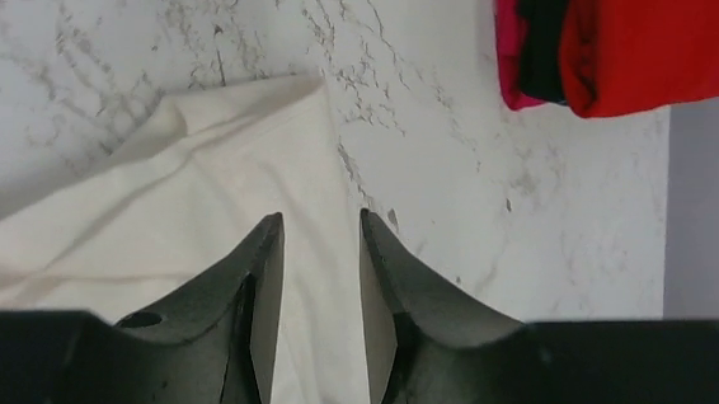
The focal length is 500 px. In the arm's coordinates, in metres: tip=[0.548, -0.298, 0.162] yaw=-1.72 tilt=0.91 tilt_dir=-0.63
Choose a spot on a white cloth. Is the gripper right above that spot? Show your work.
White cloth: at (229, 156)
Going straight down, the gripper lands at: (182, 170)
Offset right in the image ≈ 0.028 m
Offset up in the image ≈ 0.006 m
Image right, in the arm's axes = (cos(yaw), sin(yaw)) = (cos(-1.72), sin(-1.72)) = (-0.149, -0.989)
Image up, in the arm's axes = (-sin(yaw), cos(yaw)) = (0.989, -0.149)
Move = offset right · image right + offset up · image up = 0.028 · (-0.149, -0.989) + 0.006 · (0.989, -0.149) = (0.002, -0.029) m
Target = tip + move = (0.548, -0.298) + (0.002, -0.029) = (0.550, -0.327) m
Length of the move = √(0.002² + (-0.029)²) = 0.029 m
Lined up (within 0.02 m)? 0.029 ≥ 0.02, so no
